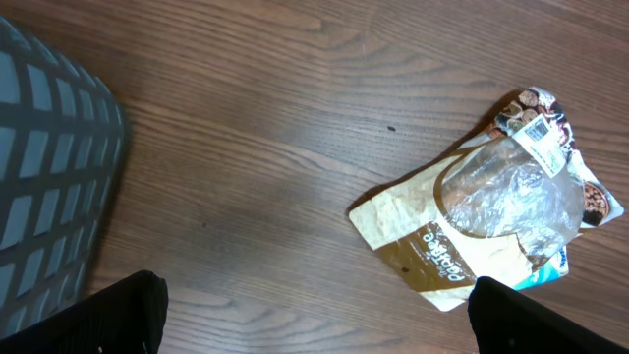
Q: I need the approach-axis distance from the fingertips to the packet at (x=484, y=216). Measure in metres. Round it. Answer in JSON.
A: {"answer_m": 0.17}
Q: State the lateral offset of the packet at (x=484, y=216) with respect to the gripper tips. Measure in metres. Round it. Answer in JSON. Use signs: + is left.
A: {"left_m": -0.15}
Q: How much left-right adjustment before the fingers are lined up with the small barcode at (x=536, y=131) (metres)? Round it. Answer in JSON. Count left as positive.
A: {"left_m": -0.20}
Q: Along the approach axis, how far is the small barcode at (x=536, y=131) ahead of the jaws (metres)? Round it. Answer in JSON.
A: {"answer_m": 0.21}
